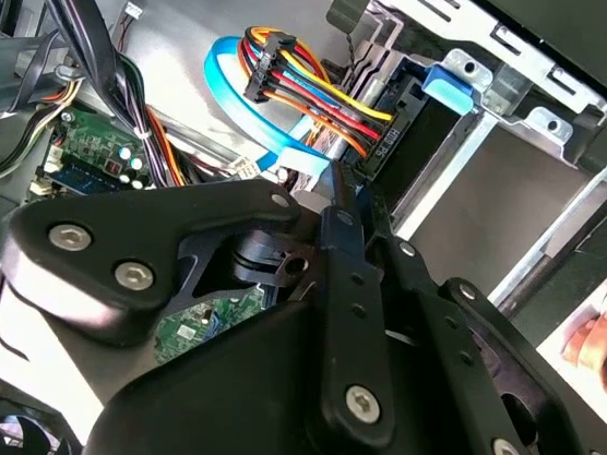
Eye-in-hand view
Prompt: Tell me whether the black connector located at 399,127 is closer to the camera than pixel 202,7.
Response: yes

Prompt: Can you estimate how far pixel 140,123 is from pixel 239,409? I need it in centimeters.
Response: 19.9 centimeters

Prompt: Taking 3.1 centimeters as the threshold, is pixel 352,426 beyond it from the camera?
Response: yes

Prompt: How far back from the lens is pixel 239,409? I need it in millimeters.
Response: Pixel 239,409 sits about 64 millimeters away.

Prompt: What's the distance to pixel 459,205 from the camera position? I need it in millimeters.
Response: 264 millimeters or so.

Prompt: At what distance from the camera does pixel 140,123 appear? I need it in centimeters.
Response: It's roughly 22.9 centimeters from the lens.

